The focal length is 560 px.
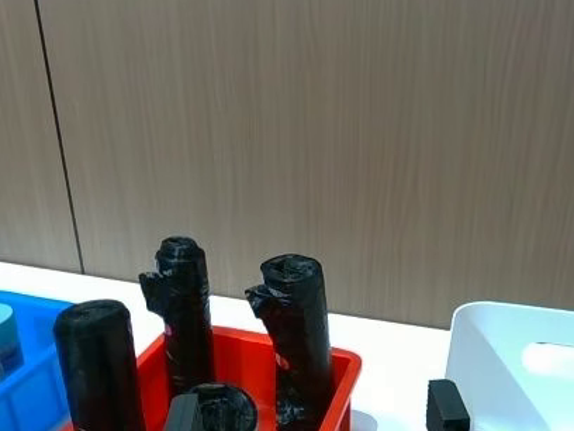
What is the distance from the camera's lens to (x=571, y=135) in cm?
51.4

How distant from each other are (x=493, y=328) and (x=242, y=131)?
0.336 m

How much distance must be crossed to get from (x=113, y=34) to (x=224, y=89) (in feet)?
0.473

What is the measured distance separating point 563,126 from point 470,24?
12.9cm

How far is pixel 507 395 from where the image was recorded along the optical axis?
45.0 centimetres

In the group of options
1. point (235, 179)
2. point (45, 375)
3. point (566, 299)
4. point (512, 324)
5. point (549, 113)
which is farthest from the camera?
point (235, 179)

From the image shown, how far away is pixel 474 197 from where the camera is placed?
56.2 centimetres

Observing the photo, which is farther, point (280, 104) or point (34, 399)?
point (280, 104)

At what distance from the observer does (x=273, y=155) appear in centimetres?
61.7

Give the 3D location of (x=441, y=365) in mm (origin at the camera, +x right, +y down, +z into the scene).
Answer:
(157, 152, 554)

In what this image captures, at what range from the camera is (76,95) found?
0.672 meters

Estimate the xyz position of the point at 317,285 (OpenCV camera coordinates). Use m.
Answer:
(0.021, 0.049, 0.386)

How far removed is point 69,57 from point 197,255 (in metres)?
0.358

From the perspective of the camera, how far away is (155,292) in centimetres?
43.6

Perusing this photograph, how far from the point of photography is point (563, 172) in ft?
1.728

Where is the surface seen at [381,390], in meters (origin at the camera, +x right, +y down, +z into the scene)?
(0.091, 0.167, 0.521)

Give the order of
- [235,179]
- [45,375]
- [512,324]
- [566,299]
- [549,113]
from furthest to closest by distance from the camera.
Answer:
[235,179]
[566,299]
[549,113]
[45,375]
[512,324]

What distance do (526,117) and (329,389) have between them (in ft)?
1.033

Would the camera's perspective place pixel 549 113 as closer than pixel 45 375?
No

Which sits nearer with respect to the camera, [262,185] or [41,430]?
[41,430]

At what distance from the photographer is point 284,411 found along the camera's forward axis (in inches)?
16.51

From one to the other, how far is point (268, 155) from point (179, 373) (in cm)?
26.4

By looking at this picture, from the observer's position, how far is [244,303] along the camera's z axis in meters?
0.689
